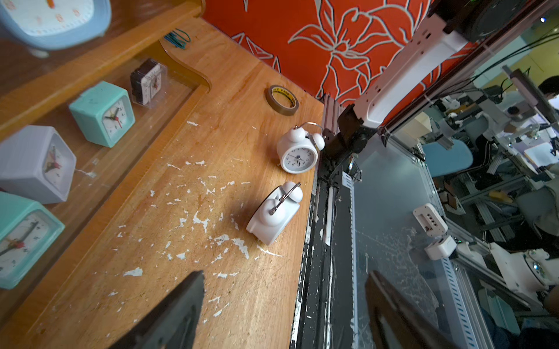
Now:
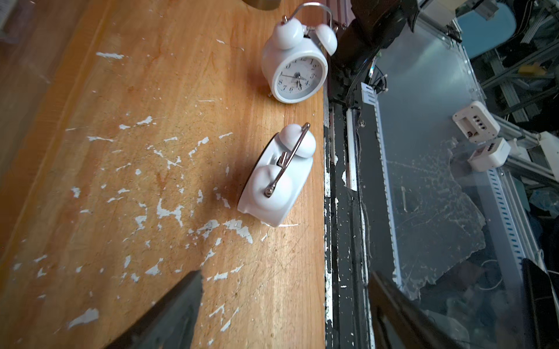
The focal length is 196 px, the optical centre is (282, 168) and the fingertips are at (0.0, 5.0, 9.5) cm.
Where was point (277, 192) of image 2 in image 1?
[276, 213]
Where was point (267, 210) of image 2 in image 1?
[267, 225]
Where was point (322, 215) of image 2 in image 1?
[300, 255]
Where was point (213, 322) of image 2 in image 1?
[210, 306]
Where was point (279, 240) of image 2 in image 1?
[267, 263]
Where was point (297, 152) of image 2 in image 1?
[291, 196]
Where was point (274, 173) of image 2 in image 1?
[277, 202]
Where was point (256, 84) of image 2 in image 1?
[271, 156]
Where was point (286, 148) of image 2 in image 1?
[285, 193]
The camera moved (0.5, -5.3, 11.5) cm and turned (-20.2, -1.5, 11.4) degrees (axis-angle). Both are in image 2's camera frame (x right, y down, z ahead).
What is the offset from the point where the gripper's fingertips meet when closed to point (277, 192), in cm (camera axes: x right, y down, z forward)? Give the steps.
Match in image 1: (276, 213)
Lens distortion: small
With the camera's turn undone = (276, 213) rotated by (20.2, 1.5, -11.4) degrees = (283, 143)
Shift in y = 143 - 192 = -49 px
Pixels from centre = 143 - 168 = -25 px
Depth = (focal length × move down - pixels from centre × move ahead) / shift = (196 × (-5.3) - (-25) × 11.5) / (-49) = (-1038.8 - (-287.5)) / (-49) = -751.3 / (-49) = 15.3 cm
Right of the camera ≈ -0.4 cm
Down from the camera ≈ 1.7 cm
From the fingertips = (right, down, depth) - fingertips = (-0.4, 1.7, 15.3) - (0.0, 5.0, 9.5) = (-0.4, -3.3, 5.8) cm
Between the fingers? no
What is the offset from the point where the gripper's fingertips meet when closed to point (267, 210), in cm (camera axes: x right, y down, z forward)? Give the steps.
Match in image 1: (267, 225)
Lens distortion: small, but non-square pixels can throw off triangulation
Depth ≈ 15.4 cm
Right of the camera ≈ -1.2 cm
Down from the camera ≈ 3.1 cm
From the fingertips = (right, down, depth) - fingertips = (-1.2, 3.1, 15.4) - (0.0, 5.0, 9.5) = (-1.2, -1.9, 5.9) cm
Between the fingers? no
